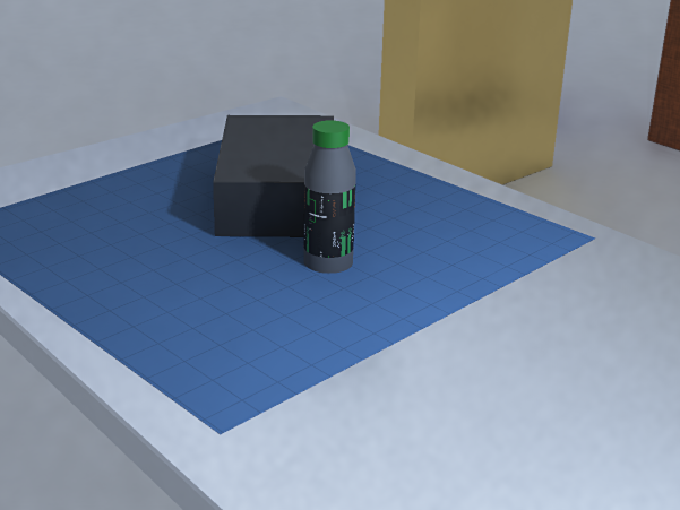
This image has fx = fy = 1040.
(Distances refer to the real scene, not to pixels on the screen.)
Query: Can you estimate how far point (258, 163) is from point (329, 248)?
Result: 13 cm.
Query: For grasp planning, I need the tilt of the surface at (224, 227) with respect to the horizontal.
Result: 90 deg.
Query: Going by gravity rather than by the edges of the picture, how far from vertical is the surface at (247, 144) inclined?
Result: 90 deg.
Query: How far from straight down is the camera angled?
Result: 63 deg.
